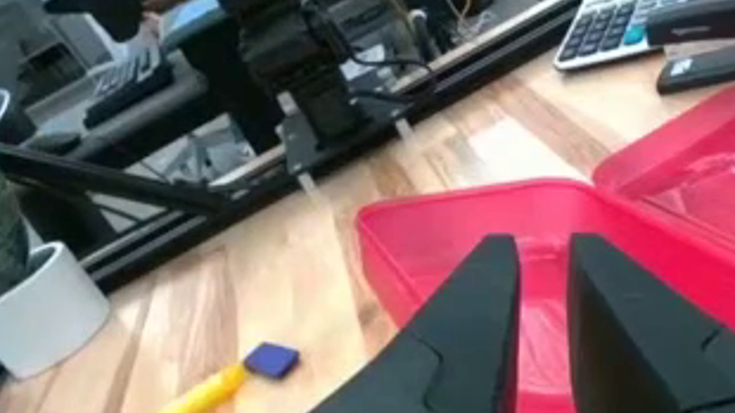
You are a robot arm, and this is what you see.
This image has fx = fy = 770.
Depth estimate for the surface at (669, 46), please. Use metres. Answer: Around 0.56m.
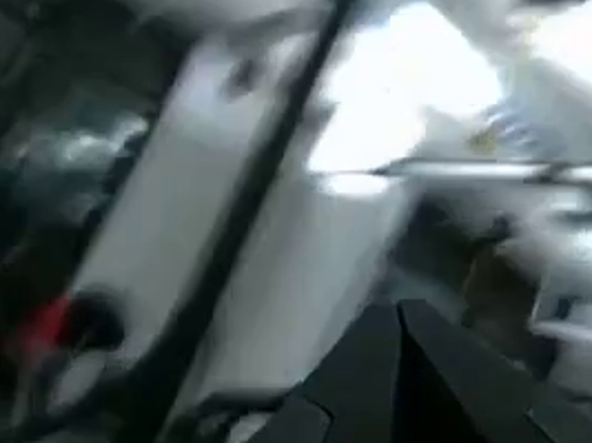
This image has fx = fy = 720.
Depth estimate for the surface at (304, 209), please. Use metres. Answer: Around 3.49m.
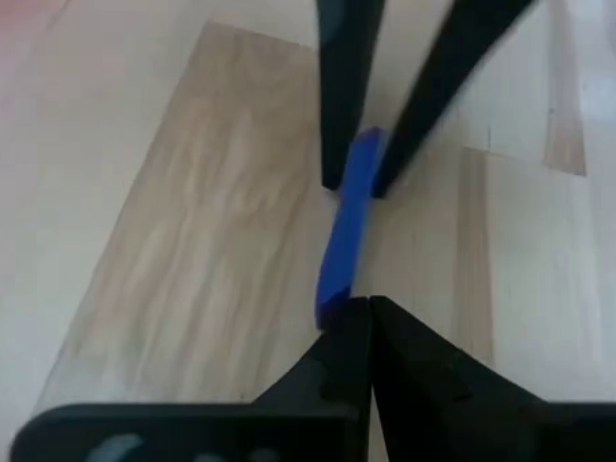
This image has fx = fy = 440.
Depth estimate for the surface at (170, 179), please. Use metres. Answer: Around 0.12m.
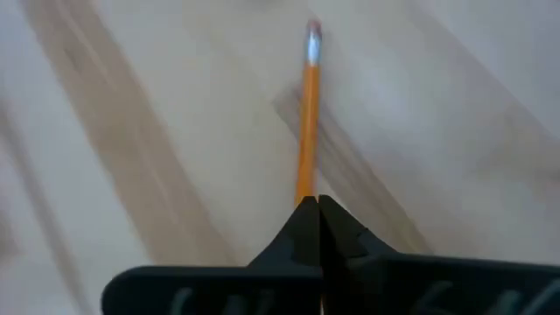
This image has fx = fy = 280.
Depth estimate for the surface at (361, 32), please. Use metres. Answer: Around 0.15m.
